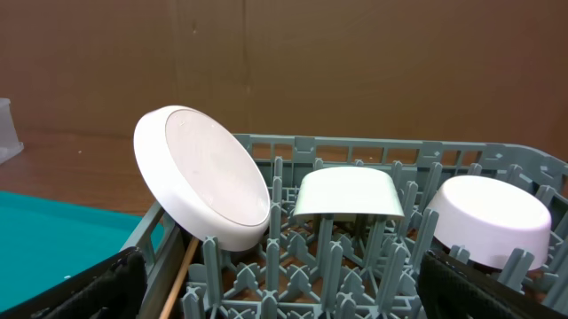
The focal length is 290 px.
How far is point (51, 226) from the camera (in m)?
0.386
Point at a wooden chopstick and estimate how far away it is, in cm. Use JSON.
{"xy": [182, 271], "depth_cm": 28.7}
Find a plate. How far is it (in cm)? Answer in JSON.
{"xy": [209, 177], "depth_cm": 28.8}
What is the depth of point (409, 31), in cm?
52.7
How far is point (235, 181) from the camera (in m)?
0.327
